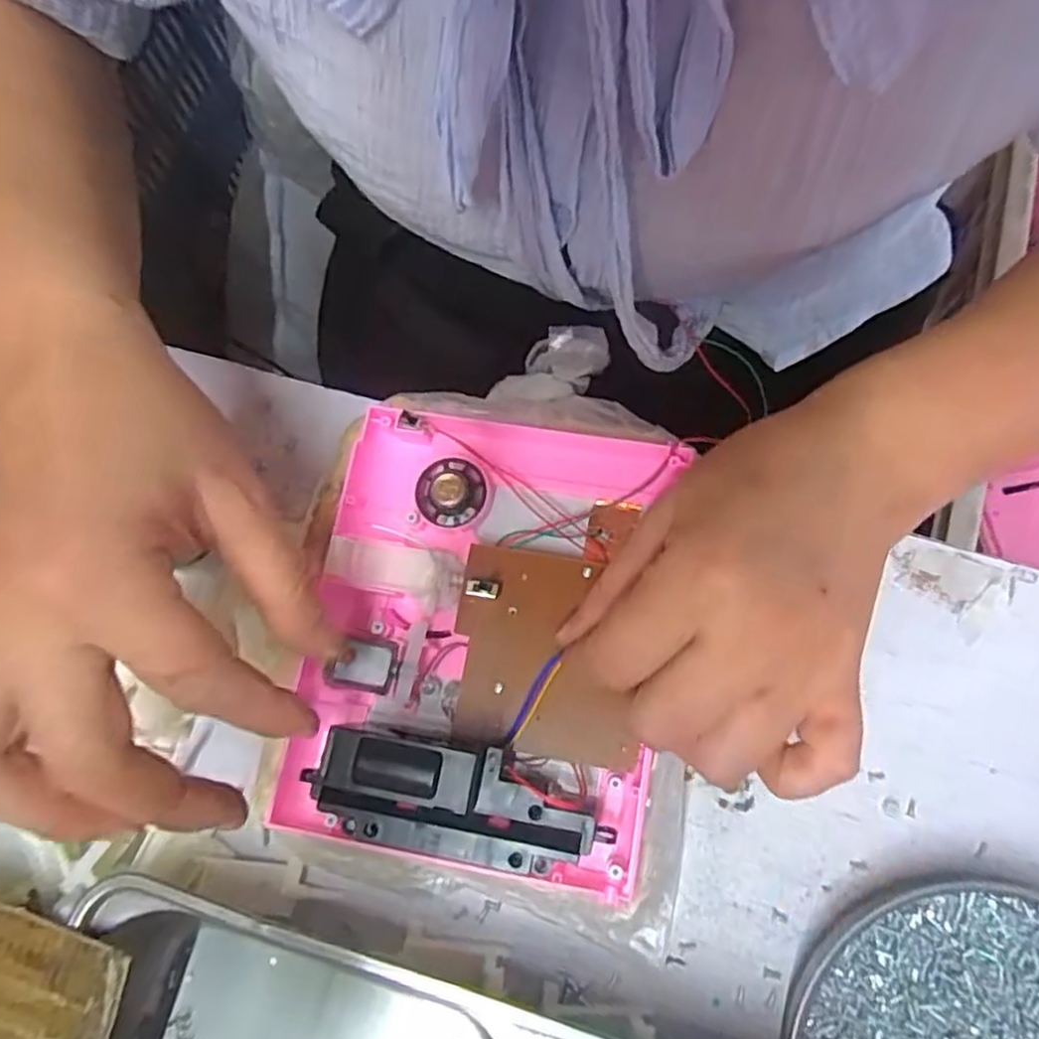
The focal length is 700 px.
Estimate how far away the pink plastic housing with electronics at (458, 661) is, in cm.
26.0
